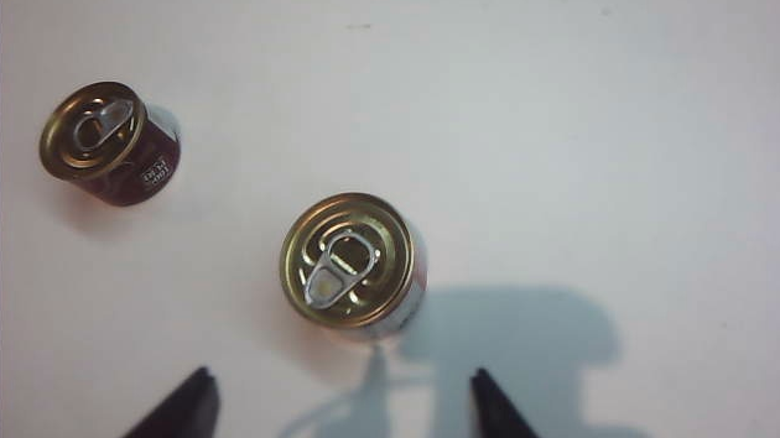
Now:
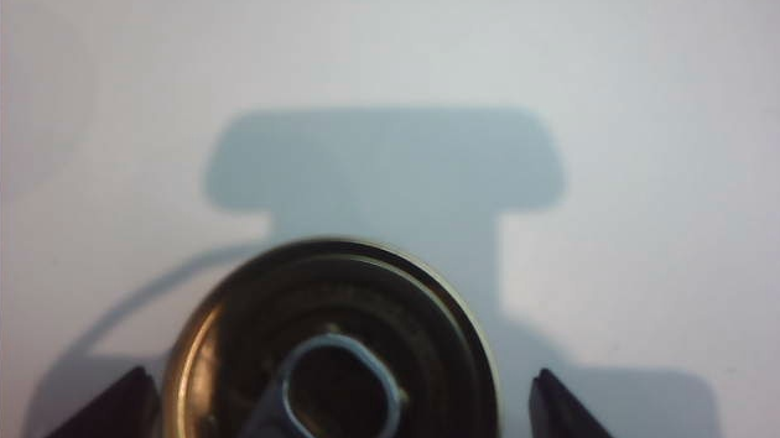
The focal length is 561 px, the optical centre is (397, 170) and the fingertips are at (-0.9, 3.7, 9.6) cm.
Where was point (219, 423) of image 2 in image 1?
[303, 274]
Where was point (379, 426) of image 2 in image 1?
[366, 264]
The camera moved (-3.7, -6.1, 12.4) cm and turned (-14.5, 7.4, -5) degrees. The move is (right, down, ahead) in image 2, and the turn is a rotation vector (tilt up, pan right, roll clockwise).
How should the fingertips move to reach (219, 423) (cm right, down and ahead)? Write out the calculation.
Same point in image 1: (303, 274)
Lens distortion: small
Without the rotation = (303, 274) rotated by (14.5, -7.4, 5) degrees = (225, 120)
Disparity in y = 120 - 423 = -303 px
Pixels from centre = 120 - 170 = -50 px
Depth = (focal length × move down - pixels from centre × move ahead) / disparity = (561 × (-6.1) - (-50) × 12.4) / (-303) = (-3422.1 - (-620)) / (-303) = -2802.1 / (-303) = 9.2 cm
Right of the camera = (x - centre x) × depth / focal length = (219 - 397) × 9.2 / 561 = -2.9 cm
Down from the camera = (y - centre y) × depth / focal length = (423 - 170) × 9.2 / 561 = 4.1 cm
Offset = (right, down, depth) - fingertips = (-2.9, 4.1, 9.2) - (-0.9, 3.7, 9.6) = (-2.0, 0.4, -0.4) cm
Between the fingers? yes
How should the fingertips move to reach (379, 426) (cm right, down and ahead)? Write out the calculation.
Same point in image 1: (366, 264)
Lens distortion: small
Without the rotation = (366, 264) rotated by (14.5, -7.4, 5) degrees = (291, 115)
Disparity in y = 115 - 426 = -311 px
Pixels from centre = 115 - 170 = -55 px
Depth = (focal length × move down - pixels from centre × move ahead) / disparity = (561 × (-6.1) - (-55) × 12.4) / (-311) = (-3422.1 - (-682)) / (-311) = -2740.1 / (-311) = 8.8 cm
Right of the camera = (x - centre x) × depth / focal length = (379 - 397) × 8.8 / 561 = -0.3 cm
Down from the camera = (y - centre y) × depth / focal length = (426 - 170) × 8.8 / 561 = 4.0 cm
Offset = (right, down, depth) - fingertips = (-0.3, 4.0, 8.8) - (-0.9, 3.7, 9.6) = (0.6, 0.3, -0.8) cm
Between the fingers? yes
